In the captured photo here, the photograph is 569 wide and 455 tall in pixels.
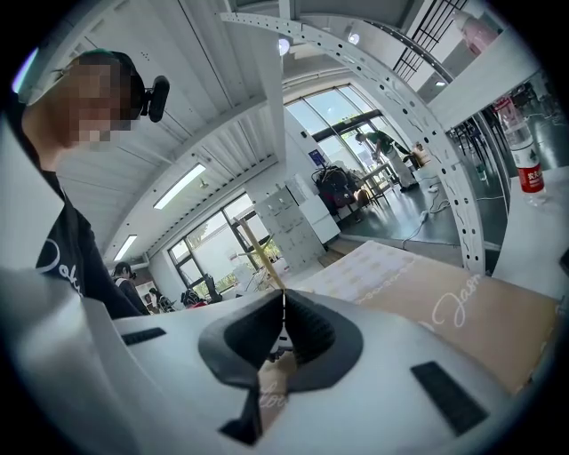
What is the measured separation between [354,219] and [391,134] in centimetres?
402.4

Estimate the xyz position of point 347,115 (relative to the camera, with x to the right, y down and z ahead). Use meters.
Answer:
(2.335, -3.980, 3.788)

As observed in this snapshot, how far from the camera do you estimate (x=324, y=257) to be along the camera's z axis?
8.757ft

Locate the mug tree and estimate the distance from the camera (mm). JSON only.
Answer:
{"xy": [259, 249], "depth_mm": 433}

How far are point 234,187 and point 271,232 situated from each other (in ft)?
5.404

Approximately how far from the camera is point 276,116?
1.916 m

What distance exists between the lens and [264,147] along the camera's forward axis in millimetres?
2965

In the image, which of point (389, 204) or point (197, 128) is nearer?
point (197, 128)

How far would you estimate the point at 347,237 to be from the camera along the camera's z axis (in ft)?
8.138

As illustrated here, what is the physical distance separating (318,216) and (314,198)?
411 millimetres

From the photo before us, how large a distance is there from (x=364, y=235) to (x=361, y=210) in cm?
174.1

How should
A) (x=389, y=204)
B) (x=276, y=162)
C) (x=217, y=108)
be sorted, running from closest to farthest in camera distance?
(x=217, y=108) → (x=389, y=204) → (x=276, y=162)

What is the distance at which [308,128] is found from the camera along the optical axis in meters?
3.804

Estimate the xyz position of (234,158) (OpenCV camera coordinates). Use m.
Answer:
(-1.083, -1.487, 2.710)

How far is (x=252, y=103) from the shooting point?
5.037ft

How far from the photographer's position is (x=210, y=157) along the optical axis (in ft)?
7.356

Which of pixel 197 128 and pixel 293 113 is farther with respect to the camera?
pixel 293 113

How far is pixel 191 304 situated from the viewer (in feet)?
5.789
